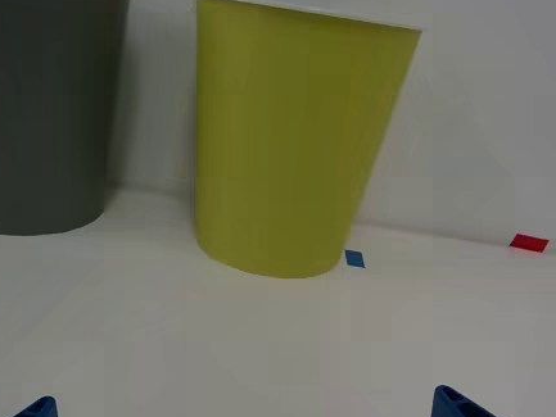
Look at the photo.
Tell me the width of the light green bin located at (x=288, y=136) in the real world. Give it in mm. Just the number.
165
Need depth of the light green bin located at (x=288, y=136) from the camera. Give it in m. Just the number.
0.404
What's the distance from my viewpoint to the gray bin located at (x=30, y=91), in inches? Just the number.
16.2
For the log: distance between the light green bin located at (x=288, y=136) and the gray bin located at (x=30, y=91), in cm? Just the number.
21.6
